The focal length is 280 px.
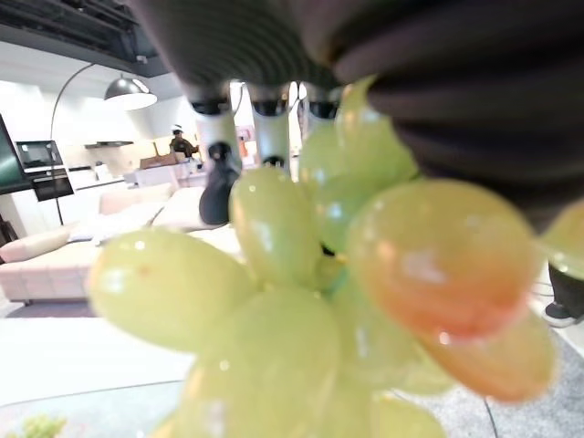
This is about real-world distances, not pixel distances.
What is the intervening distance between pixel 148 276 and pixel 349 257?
0.143 feet

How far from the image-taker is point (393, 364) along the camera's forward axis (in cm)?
6.4

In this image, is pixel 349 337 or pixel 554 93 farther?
pixel 349 337

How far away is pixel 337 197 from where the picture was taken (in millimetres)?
73

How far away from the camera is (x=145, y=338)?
66 mm

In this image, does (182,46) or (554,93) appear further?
(182,46)

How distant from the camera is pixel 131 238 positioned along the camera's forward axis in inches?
2.56

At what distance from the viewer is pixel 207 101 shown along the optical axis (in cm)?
9.5

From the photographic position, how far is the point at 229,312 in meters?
0.07

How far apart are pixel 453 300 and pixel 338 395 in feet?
0.12

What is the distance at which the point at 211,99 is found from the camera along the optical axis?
9.4cm

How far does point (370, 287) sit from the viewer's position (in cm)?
5.6

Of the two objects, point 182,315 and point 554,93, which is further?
point 182,315

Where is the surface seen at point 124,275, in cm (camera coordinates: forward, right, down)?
(6.0, -3.7, 0.9)

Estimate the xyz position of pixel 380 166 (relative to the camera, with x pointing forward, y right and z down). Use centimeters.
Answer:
(6.7, 1.9, -1.6)

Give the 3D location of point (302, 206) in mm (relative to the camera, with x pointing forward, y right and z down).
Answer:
(79, 1, -8)

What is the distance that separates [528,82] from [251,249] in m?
0.06

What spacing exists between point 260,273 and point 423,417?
0.06 metres

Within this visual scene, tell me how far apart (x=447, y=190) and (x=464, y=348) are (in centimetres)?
3.1

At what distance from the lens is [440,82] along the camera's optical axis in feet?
0.15
